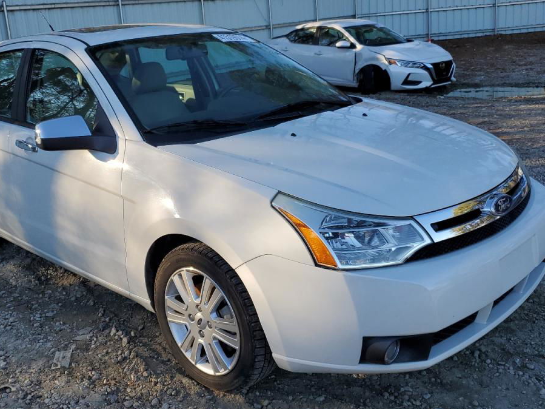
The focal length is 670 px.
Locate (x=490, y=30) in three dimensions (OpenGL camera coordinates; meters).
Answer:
(7.07, 5.66, -22.12)

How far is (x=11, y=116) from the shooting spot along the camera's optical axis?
422 cm

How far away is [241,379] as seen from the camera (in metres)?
3.06

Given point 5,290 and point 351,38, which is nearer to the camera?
point 5,290

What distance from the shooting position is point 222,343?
3166 millimetres

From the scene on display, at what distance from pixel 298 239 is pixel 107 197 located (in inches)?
48.1

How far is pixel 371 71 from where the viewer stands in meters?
12.6

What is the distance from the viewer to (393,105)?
4.30 metres

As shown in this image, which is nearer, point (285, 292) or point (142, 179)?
point (285, 292)

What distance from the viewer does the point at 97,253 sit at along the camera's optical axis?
3606mm

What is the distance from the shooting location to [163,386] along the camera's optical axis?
3.33 meters

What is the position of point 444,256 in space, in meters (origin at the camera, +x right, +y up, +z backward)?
(0.70, -0.21, -2.79)

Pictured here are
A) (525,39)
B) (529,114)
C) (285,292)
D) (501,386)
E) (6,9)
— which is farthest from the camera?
(525,39)

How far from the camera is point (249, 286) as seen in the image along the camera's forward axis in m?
2.81

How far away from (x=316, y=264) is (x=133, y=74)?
1734 mm

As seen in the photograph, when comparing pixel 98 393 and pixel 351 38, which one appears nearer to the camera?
pixel 98 393

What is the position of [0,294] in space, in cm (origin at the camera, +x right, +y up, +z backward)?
(-187, -62, -450)

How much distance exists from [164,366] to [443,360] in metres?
1.42

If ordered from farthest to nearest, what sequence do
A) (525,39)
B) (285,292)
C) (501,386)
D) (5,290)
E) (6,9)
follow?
(525,39), (6,9), (5,290), (501,386), (285,292)

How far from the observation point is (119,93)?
3.57 metres

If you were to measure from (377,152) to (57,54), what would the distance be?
2.07m

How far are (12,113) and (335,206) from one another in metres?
2.50

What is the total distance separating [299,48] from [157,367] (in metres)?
11.0
